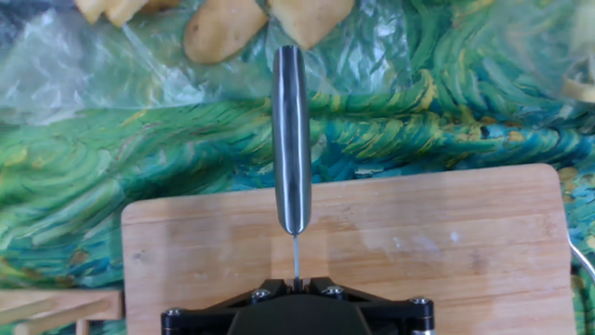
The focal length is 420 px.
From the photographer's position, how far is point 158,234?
0.322 meters

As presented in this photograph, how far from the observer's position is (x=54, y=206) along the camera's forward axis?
342 mm

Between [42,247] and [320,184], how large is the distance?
9.00 inches

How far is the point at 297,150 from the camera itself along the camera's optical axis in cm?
16.2

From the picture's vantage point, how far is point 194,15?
0.352 metres

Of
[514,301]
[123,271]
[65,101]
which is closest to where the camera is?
[514,301]

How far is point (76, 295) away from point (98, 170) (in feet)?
0.323

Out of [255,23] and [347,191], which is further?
[255,23]

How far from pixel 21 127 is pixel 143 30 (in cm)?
13.2

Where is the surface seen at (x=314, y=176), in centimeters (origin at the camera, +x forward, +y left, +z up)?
(33.8, -1.0, -0.2)

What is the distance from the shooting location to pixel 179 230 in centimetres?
32.0

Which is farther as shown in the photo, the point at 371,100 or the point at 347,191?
the point at 371,100

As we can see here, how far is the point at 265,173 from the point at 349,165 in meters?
0.068

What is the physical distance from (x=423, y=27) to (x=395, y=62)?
0.038 meters

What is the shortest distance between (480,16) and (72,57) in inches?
13.49

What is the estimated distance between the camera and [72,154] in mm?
349

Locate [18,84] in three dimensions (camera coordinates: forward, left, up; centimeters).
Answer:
(34.8, 23.5, 7.4)

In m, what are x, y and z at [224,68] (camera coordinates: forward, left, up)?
(0.352, 0.065, 0.088)

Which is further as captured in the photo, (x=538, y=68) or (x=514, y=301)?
(x=538, y=68)

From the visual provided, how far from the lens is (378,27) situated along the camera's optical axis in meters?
0.351

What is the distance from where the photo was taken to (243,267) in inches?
12.22

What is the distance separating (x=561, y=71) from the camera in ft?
1.065

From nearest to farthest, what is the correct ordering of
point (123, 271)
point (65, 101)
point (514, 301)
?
point (514, 301) → point (123, 271) → point (65, 101)
